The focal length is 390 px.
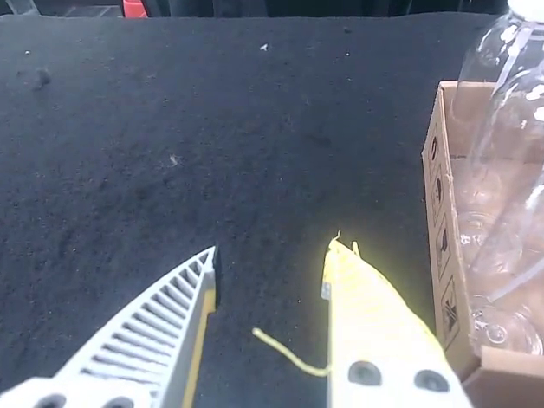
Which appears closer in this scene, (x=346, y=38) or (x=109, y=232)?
(x=109, y=232)

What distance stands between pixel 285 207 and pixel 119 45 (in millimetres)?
293

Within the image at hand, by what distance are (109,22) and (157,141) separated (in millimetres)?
244

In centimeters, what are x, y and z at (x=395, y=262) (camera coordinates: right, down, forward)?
(6.5, 3.1, 21.1)

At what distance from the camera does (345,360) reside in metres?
0.083

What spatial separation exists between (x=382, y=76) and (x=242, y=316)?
22.6cm

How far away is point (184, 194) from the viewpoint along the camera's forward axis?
0.852 ft

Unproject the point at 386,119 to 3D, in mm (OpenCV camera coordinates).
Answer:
(83, -61, 286)

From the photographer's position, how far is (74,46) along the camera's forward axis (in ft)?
1.390

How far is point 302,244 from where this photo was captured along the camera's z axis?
8.81 inches

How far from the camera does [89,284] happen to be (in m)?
0.222

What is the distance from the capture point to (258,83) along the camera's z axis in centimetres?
33.5

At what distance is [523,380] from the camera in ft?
0.407

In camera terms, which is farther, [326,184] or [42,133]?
[42,133]

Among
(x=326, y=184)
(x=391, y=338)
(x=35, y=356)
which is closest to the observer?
(x=391, y=338)

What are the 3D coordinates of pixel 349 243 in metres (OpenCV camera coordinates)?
(0.043, 0.022, 0.221)

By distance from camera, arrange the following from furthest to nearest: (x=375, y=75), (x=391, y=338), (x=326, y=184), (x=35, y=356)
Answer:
(x=375, y=75) > (x=326, y=184) > (x=35, y=356) > (x=391, y=338)

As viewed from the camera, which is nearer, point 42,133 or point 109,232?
point 109,232

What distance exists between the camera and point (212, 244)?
0.231 meters

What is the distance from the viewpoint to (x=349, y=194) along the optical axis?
0.244 m

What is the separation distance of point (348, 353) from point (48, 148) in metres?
0.305

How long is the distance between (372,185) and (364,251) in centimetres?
5.0

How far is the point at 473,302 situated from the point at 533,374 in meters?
0.072
